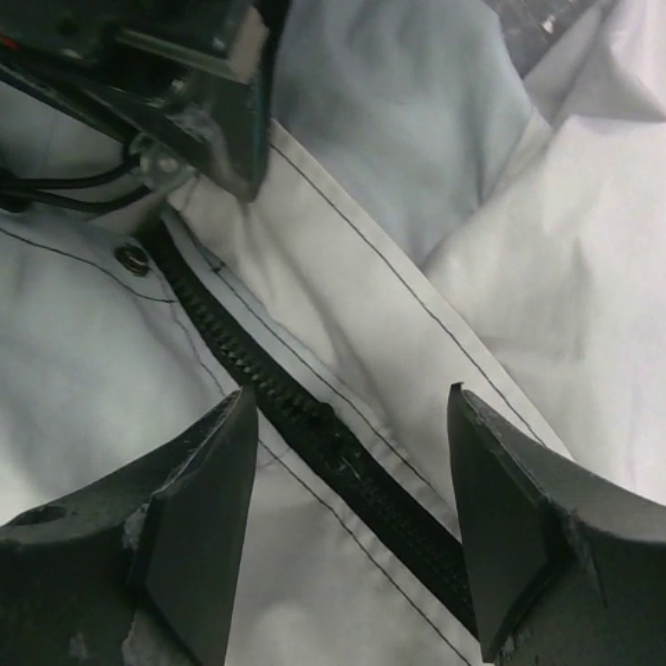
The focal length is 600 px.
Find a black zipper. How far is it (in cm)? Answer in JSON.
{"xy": [408, 530], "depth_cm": 16.9}
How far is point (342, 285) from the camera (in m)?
0.173
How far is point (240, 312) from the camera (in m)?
0.175
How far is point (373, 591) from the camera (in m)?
0.169
